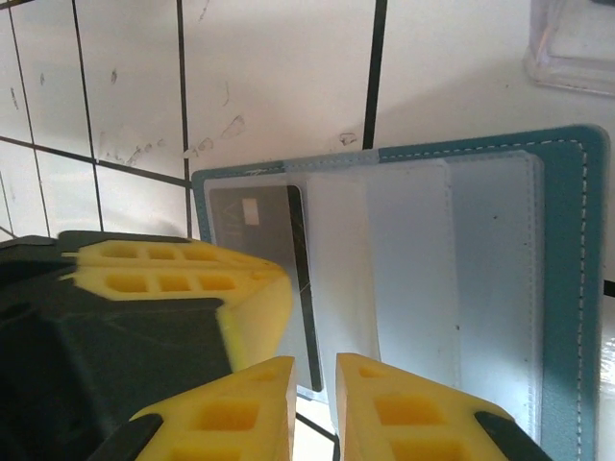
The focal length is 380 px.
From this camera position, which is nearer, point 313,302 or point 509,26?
point 509,26

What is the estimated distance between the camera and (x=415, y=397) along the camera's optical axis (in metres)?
0.069

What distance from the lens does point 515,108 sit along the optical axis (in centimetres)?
9.9

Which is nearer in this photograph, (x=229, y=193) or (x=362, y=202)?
(x=362, y=202)

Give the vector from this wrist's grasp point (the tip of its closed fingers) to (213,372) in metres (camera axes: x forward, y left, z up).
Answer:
(0.004, 0.026, -0.001)

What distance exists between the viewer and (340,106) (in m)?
0.130

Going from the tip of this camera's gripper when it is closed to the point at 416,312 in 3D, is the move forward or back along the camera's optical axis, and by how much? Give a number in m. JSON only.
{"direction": "forward", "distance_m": 0.022}

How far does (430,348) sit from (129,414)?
0.274 ft

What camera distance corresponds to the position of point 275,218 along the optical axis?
15.1 cm

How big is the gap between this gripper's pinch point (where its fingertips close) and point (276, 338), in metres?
0.029

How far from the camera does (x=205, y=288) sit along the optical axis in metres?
0.109

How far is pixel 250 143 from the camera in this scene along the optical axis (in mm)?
160

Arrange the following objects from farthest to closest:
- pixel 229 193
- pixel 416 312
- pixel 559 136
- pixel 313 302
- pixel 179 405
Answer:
pixel 229 193
pixel 313 302
pixel 416 312
pixel 559 136
pixel 179 405

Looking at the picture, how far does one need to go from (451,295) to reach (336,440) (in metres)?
0.101

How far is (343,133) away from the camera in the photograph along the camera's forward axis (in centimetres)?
13.2

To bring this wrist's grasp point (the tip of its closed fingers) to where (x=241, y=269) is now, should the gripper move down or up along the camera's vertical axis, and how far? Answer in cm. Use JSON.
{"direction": "up", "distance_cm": 2.3}

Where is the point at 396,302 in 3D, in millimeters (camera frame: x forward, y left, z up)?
(118, -28, -21)

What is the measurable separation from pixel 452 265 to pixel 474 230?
0.012 meters

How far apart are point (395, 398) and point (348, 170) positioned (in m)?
0.076

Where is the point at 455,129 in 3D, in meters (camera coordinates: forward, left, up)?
(0.110, -0.043, 0.031)

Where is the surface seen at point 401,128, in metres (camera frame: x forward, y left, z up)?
(0.119, -0.030, 0.034)

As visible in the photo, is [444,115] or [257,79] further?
[257,79]

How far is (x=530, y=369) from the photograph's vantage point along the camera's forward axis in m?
0.102

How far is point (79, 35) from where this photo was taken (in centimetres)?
22.5

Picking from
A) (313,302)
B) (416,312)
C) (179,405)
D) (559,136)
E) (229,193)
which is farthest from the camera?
(229,193)
